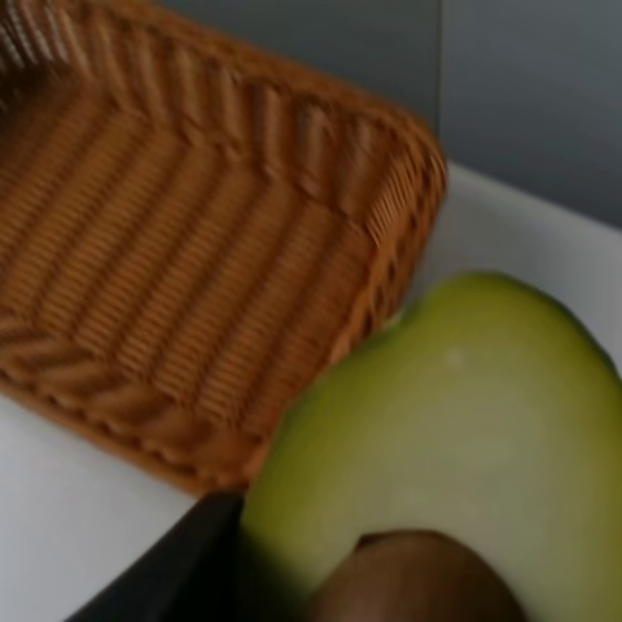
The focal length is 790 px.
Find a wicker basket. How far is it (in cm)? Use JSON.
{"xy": [167, 287], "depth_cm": 41.7}
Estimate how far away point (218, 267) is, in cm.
41.9
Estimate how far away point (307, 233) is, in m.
0.423
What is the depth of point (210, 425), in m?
0.383
